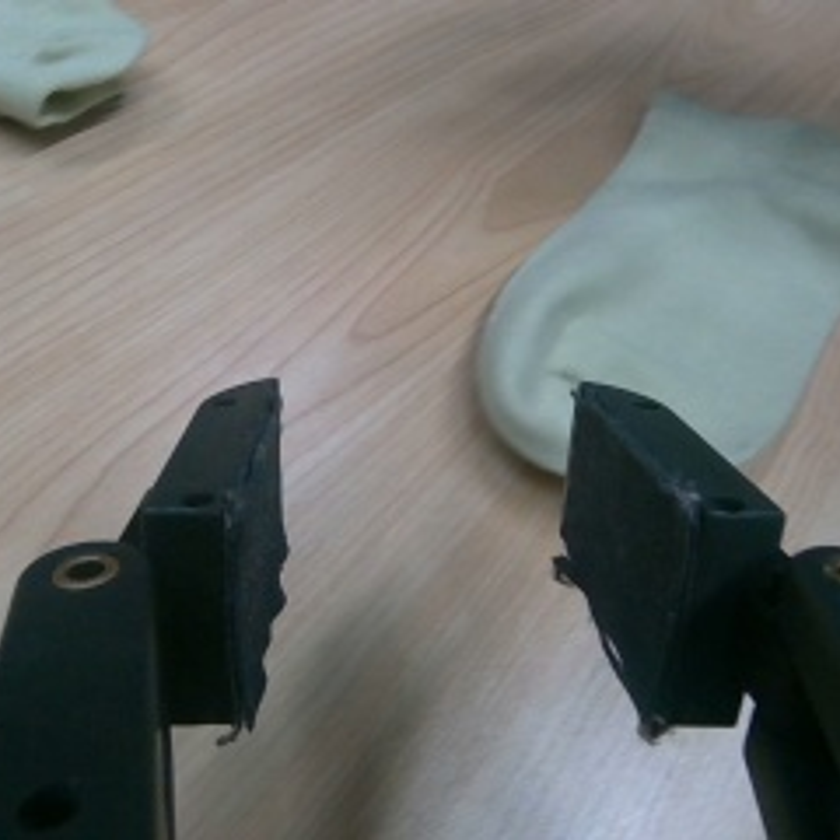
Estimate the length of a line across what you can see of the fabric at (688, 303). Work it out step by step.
Real size ≈ 7.5 cm
Edge pixels: (579, 212), (797, 394)
Apparent size = √((797 − 579)² + (394 − 212)²) = 284 px
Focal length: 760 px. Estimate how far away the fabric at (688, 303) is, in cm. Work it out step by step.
Distance = focal length × real size ÷ apparent size = 760 × 7.5 ÷ 284 = 20.1 cm
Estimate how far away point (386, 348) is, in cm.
17.2
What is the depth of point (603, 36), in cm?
29.2
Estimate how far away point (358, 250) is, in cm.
19.1
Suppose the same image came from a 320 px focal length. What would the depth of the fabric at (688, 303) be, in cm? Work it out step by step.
Distance = focal length × real size ÷ apparent size = 320 × 7.5 ÷ 284 = 8.5 cm
